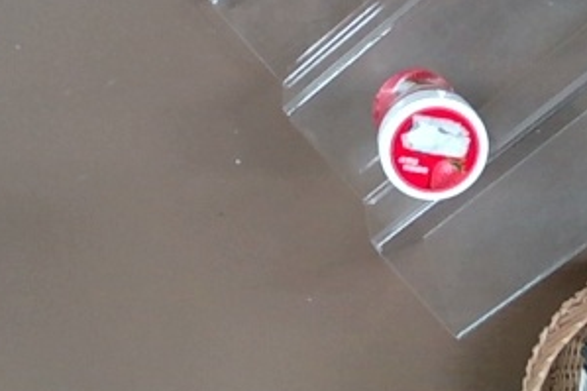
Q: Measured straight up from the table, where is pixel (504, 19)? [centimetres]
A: 8.3cm
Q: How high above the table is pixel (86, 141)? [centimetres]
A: 0.0cm
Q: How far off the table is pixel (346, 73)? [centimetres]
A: 8.6cm
